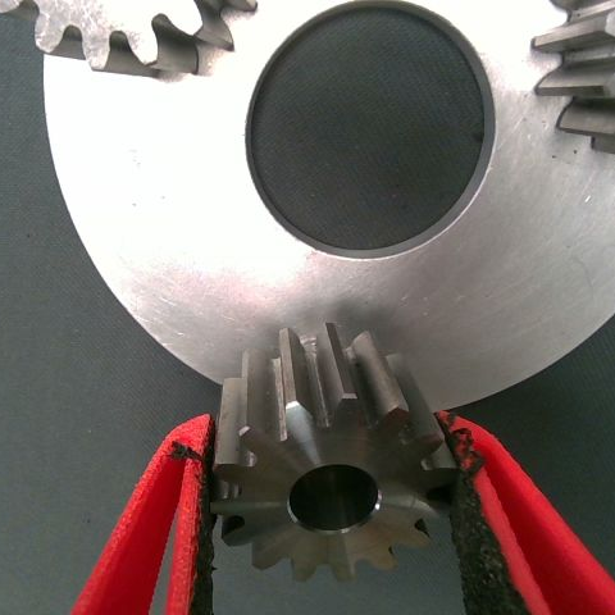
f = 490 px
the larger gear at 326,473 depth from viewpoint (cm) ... 8.7
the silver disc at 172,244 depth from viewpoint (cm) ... 11.6
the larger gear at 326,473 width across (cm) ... 3.9
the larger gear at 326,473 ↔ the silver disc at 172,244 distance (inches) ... 2.5
